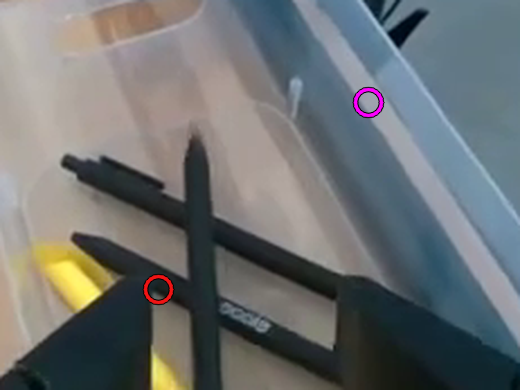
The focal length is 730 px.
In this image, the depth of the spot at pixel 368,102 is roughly 295mm.
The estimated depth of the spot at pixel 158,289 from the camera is 267mm.
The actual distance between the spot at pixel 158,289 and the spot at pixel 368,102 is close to 111mm.
